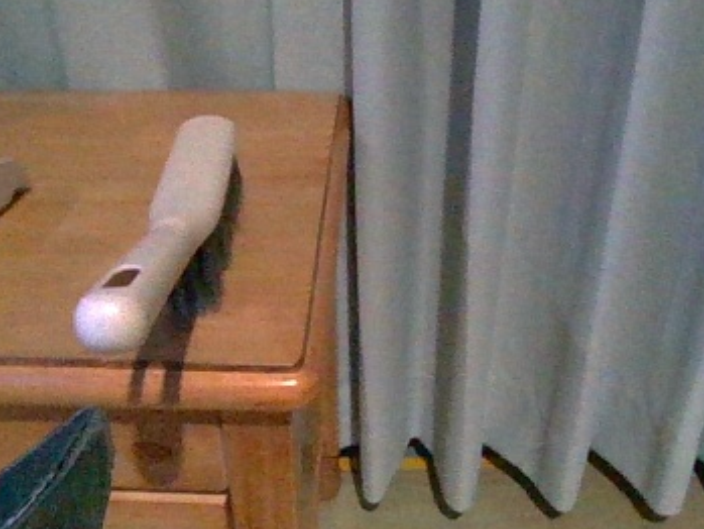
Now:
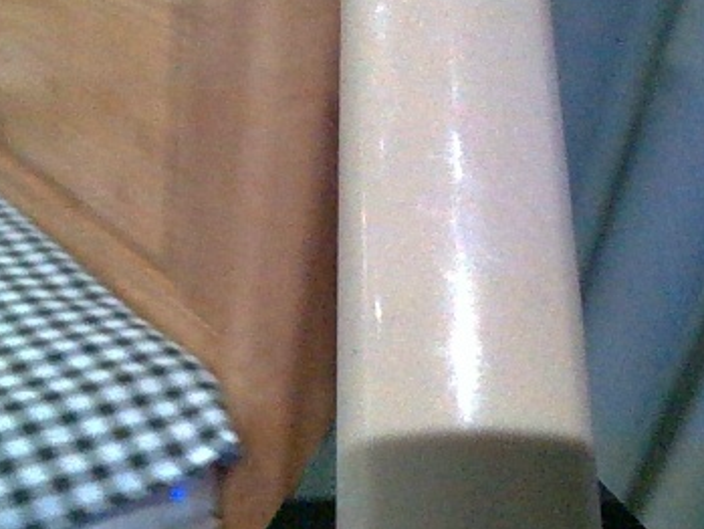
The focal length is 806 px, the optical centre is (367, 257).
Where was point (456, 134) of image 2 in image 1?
out of view
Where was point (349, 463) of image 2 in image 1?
moved
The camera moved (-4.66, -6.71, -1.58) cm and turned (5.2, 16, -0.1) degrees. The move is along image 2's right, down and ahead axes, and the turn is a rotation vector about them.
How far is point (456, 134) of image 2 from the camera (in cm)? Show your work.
Same point in image 1: out of view, so can't triangulate
Estimated depth: about 7.8 cm
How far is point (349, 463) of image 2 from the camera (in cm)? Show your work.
Same point in image 1: it moved, so can't triangulate
Estimated depth: about 7.3 cm
